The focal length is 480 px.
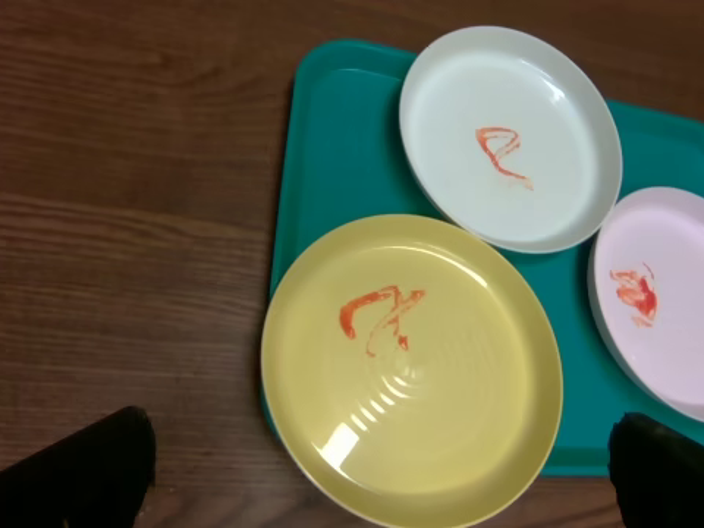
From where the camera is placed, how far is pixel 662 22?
48.7cm

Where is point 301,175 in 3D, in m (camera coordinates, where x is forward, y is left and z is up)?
(0.329, 0.034, 0.061)

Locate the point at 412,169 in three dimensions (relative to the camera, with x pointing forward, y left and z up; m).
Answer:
(0.328, -0.042, 0.065)

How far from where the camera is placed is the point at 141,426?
0.095 m

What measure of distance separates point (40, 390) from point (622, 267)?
0.393 m

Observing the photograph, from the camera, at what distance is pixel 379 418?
275mm

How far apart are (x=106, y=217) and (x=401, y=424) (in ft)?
0.705

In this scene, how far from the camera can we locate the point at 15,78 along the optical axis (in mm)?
313

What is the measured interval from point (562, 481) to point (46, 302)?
32.9 centimetres

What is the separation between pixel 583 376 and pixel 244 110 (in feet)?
0.997

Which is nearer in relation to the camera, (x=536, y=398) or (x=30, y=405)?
(x=30, y=405)

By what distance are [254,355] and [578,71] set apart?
330 mm

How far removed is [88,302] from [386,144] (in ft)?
0.723

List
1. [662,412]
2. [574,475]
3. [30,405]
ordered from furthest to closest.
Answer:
1. [662,412]
2. [574,475]
3. [30,405]

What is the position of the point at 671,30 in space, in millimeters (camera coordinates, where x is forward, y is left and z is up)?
(485, -342, 251)

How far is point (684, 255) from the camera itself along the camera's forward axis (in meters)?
0.377

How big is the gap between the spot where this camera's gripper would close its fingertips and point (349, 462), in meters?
0.183

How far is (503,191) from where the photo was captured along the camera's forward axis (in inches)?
13.88

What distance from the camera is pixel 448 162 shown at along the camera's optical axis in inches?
13.71

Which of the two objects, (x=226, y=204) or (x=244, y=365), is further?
(x=226, y=204)

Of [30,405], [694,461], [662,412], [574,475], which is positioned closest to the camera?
[694,461]

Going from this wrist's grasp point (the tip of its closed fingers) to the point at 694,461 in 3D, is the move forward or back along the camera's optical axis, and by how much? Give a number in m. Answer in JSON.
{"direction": "back", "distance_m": 0.026}

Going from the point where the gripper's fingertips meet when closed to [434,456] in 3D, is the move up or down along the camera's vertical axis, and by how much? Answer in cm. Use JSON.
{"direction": "down", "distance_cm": 7.8}

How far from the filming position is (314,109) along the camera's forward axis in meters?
0.350

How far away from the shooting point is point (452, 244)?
12.44 inches

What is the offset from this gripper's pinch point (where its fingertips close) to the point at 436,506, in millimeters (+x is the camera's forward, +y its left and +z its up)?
(160, -41, -98)

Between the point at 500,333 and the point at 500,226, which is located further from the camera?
the point at 500,226
